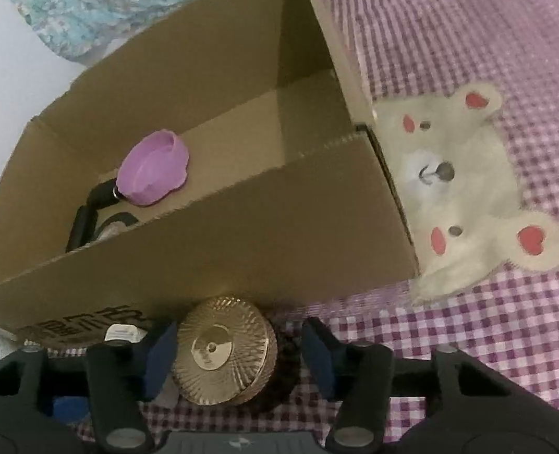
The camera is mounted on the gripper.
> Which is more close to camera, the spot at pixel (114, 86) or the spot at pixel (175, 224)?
the spot at pixel (175, 224)
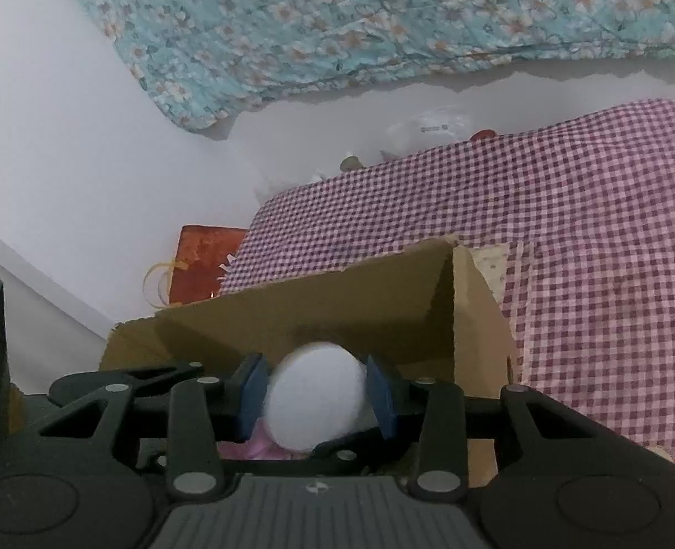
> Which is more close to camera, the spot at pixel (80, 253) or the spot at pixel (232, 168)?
the spot at pixel (80, 253)
